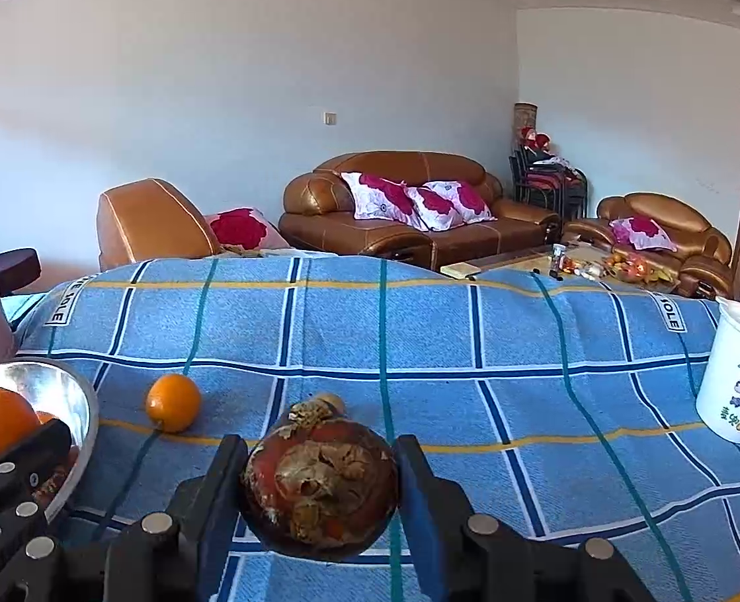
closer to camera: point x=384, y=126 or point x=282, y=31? Point x=282, y=31.
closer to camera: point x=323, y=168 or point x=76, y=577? Point x=76, y=577.
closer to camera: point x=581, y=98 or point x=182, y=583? Point x=182, y=583.
